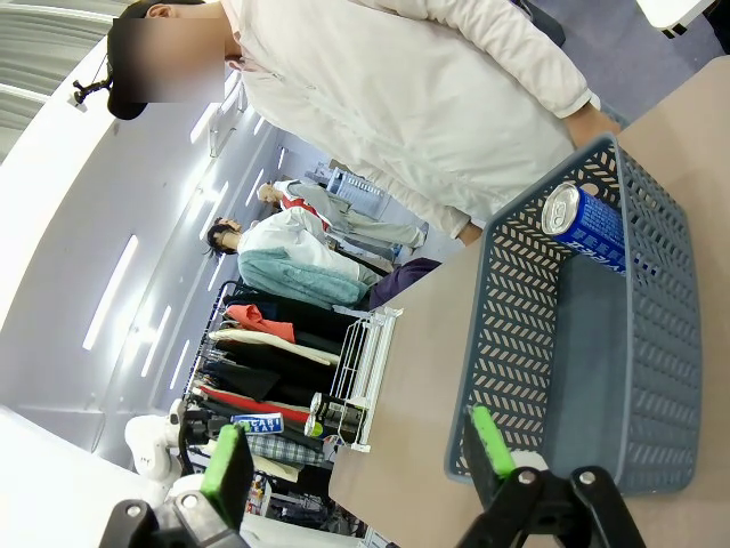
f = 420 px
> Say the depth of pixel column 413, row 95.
605 millimetres
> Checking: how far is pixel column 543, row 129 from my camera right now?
594 millimetres
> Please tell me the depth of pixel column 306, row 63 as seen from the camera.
605 millimetres
